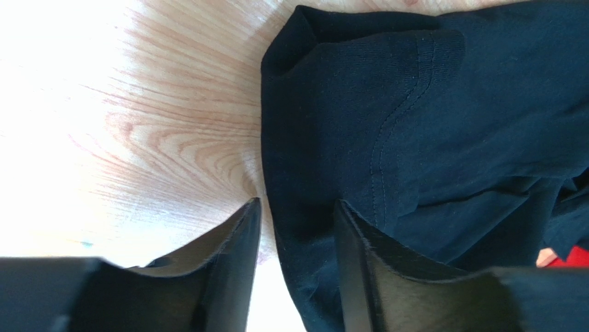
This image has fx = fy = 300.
1. After a 70 millimeters push forward along its pointing axis, is the end effector still shy of the black cloth at pixel (426, 107)?
no
2. Left of the end effector or right of it, where's the black cloth at pixel (426, 107)?
right
